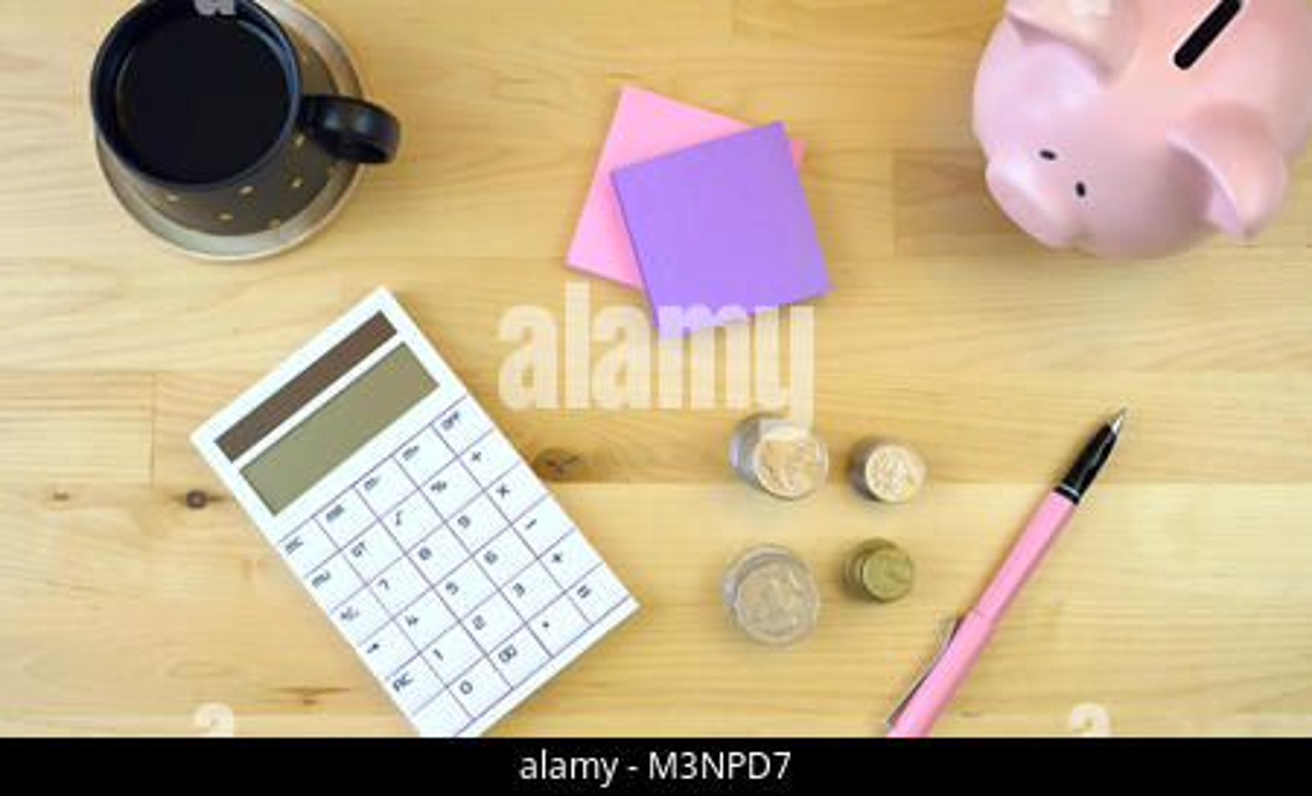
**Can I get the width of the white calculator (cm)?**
Approximately 9.3 centimeters.

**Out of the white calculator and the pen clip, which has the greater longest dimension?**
The white calculator.

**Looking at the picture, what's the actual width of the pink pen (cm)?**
Approximately 1.0 centimeters.

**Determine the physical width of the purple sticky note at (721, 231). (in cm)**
Approximately 7.2 centimeters.

